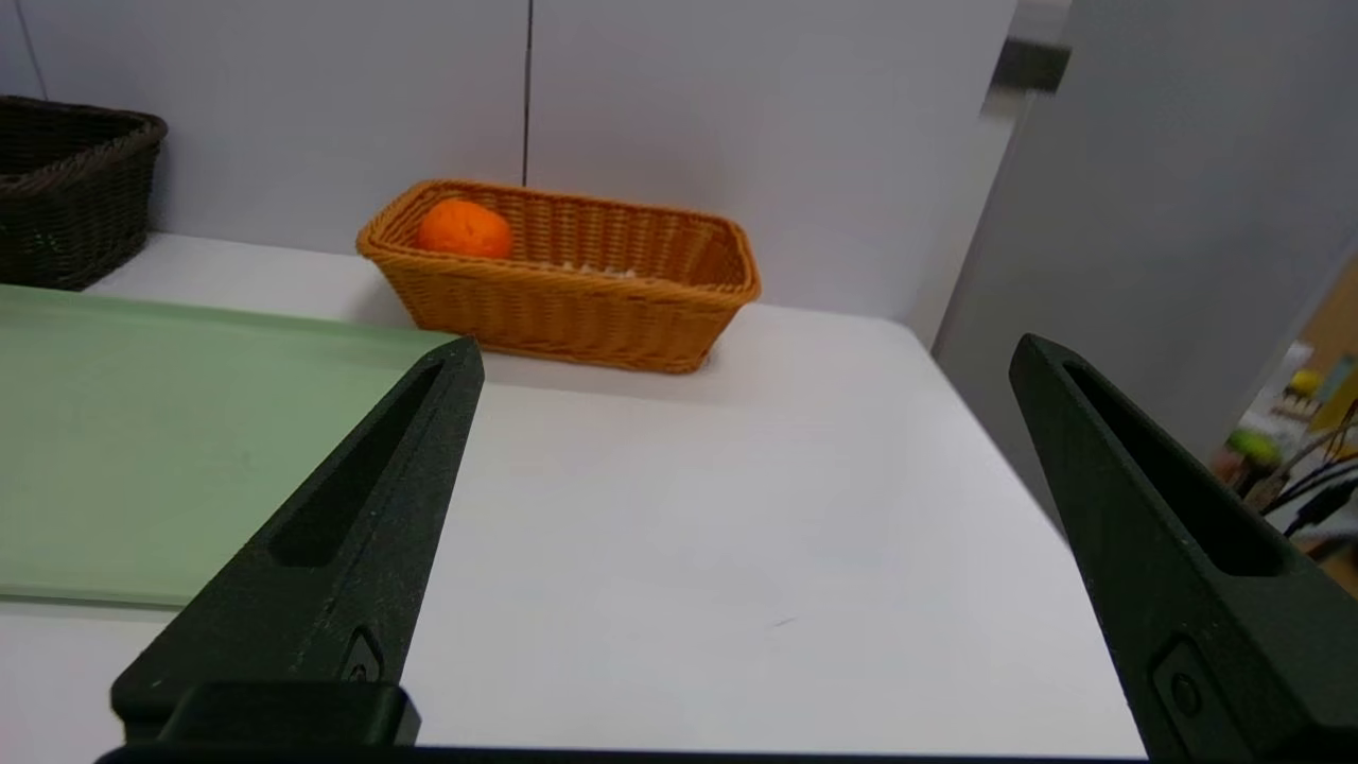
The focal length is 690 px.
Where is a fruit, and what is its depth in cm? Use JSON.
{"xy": [462, 230], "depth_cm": 52.3}
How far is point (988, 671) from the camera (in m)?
0.34
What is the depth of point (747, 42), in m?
0.58
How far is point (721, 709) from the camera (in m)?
0.30
